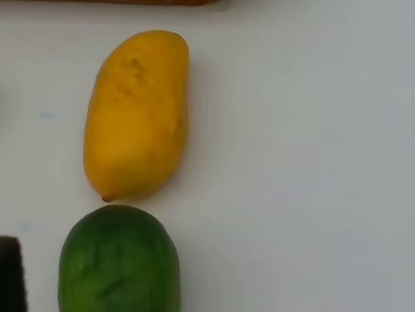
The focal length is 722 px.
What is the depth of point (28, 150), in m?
0.45
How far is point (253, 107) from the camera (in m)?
0.47
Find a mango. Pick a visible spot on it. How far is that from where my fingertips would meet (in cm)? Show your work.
Where the fingertips would meet: pixel (267, 273), depth ≈ 12.0 cm
Mango: pixel (136, 111), depth ≈ 40.7 cm
Ahead = object depth − fingertip depth = 40.7 − 12.0 = 28.7 cm
Right of the fingertips ≈ -6.2 cm
Down from the fingertips ≈ -1.7 cm
Distance = √(ahead² + right² + down²) = √(28.7² + (-6.2)² + (-1.7)²) = 29.4 cm
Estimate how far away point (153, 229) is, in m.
0.35
